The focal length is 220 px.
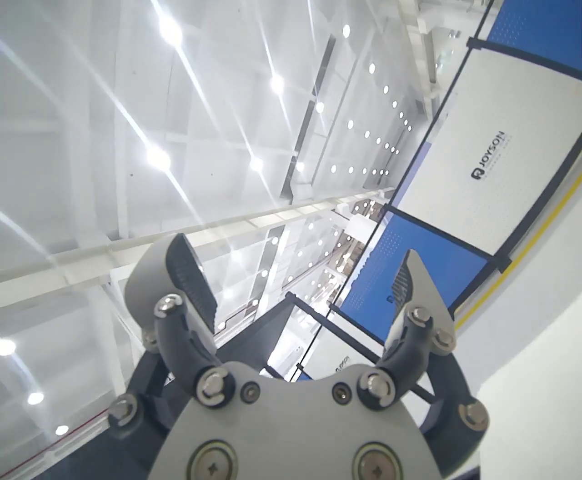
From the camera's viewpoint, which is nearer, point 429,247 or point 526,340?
point 526,340

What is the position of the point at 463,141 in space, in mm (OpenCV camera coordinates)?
(1412, -844, 1778)

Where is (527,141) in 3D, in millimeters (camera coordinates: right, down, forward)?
(1802, -773, 1535)

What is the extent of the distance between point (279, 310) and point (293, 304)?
0.063 m

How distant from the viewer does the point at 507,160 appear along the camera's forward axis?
1.638m

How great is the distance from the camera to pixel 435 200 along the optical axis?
2002mm

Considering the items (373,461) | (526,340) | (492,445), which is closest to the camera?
(373,461)

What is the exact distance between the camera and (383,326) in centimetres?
256.5

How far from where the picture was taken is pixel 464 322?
1970mm

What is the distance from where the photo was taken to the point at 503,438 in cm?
25.4

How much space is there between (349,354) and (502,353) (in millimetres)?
1848

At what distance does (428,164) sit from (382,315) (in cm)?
169.7

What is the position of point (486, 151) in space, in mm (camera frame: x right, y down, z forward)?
(1564, -737, 1704)

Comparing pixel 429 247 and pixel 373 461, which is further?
pixel 429 247

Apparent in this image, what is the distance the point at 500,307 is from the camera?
1.582m

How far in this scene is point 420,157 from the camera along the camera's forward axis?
1991mm

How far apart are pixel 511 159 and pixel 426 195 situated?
687mm

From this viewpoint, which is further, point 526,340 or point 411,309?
point 526,340

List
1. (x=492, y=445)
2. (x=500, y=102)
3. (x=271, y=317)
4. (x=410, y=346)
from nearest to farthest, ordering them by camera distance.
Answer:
1. (x=410, y=346)
2. (x=492, y=445)
3. (x=271, y=317)
4. (x=500, y=102)

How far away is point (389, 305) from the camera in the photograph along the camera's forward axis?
2472 mm

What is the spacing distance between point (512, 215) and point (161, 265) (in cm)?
247.7

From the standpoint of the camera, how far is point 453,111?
1761mm

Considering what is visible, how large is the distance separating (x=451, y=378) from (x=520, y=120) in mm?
2436
